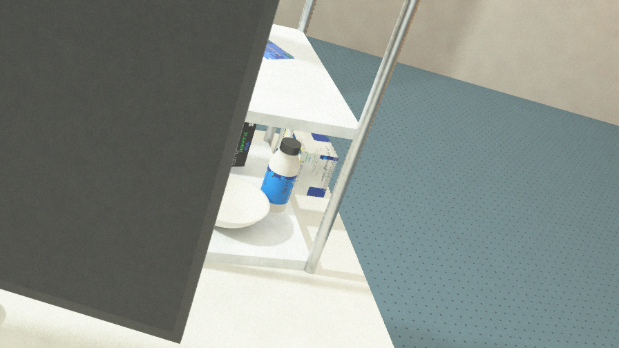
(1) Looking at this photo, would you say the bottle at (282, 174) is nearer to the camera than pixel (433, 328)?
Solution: yes
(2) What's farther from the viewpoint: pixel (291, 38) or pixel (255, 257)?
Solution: pixel (291, 38)
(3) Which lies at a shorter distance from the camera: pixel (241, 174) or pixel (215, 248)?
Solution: pixel (215, 248)
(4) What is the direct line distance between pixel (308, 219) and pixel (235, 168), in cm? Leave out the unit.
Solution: 14.8
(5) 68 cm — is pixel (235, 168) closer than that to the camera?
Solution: no
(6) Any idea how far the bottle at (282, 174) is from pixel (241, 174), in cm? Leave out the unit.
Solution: 12.2
